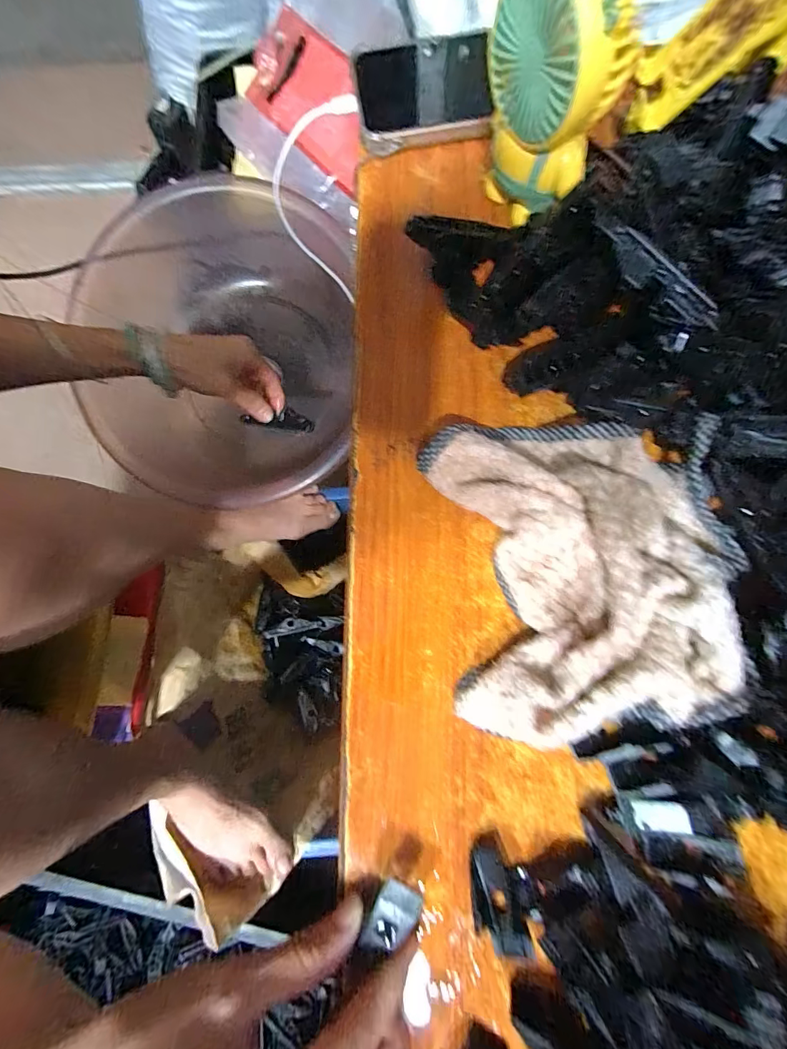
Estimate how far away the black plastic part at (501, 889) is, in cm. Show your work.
Edges: (492, 833), (506, 958)
Real span: about 5.5 cm
Apparent span = sqrt((506 - 492)^2 + (958 - 833)^2) = 126 px
Focal length: about 410 px
Depth = focal length * real span / apparent span = 410 * 5.5 / 126 = 17.9 cm
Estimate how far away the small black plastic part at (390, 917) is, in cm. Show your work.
Edges: (406, 885), (376, 952)
Real span: about 3.1 cm
Apparent span = sqrt((406 - 376)^2 + (952 - 885)^2) = 73 px
Depth = focal length * real span / apparent span = 410 * 3.1 / 73 = 17.4 cm
